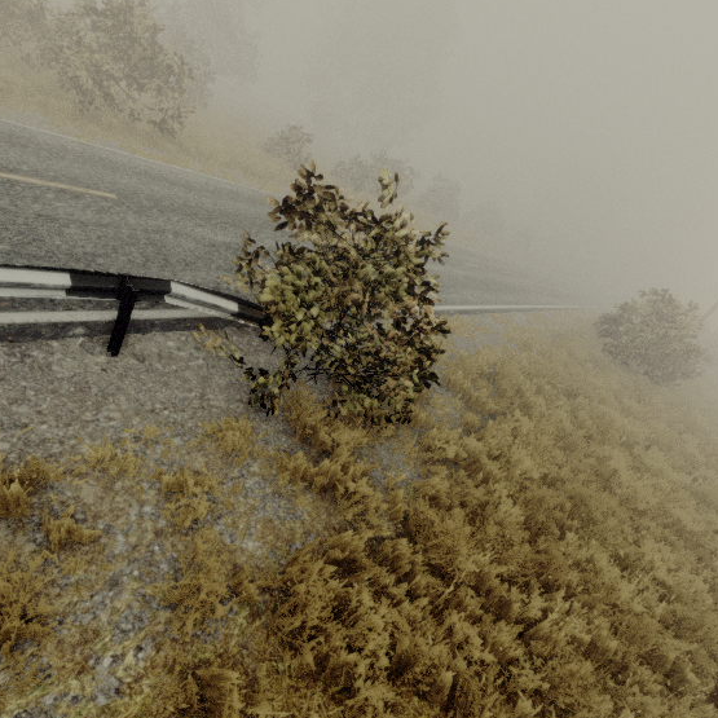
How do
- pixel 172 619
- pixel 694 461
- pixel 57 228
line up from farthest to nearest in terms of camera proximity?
pixel 694 461
pixel 57 228
pixel 172 619

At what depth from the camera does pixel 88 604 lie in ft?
8.99

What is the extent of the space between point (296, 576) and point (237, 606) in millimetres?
487

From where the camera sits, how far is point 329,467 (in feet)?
14.2

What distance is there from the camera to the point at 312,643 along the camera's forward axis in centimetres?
272

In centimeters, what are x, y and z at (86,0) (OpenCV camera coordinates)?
(-780, -1028, 1201)

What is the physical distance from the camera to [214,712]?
2592 mm

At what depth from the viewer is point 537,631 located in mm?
4026

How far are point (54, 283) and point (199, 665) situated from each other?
3.50m

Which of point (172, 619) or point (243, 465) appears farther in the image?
point (243, 465)

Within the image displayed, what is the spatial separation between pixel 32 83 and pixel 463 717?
56.2 ft

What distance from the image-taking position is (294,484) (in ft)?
14.1

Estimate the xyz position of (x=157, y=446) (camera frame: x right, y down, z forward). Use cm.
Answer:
(-188, 82, 394)

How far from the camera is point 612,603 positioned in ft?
15.3

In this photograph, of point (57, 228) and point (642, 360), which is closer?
point (57, 228)

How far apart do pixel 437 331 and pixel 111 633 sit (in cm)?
358

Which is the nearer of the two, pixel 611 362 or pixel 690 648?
pixel 690 648

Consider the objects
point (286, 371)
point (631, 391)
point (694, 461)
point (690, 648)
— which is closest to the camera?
point (286, 371)

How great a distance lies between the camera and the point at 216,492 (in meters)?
3.75

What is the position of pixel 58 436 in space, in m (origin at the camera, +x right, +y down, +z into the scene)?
(-2.54, 0.65, 3.61)

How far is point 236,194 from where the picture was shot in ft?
38.6
